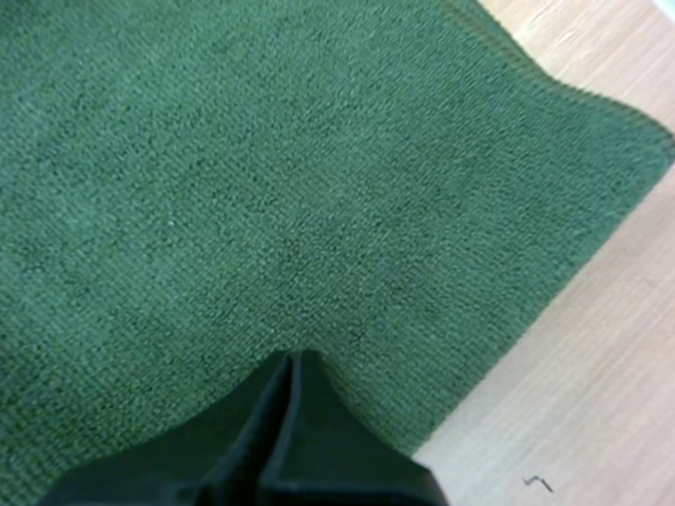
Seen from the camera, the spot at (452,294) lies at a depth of 119 millimetres.
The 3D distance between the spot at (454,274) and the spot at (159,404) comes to 90 millimetres.
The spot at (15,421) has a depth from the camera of 106 millimetres.
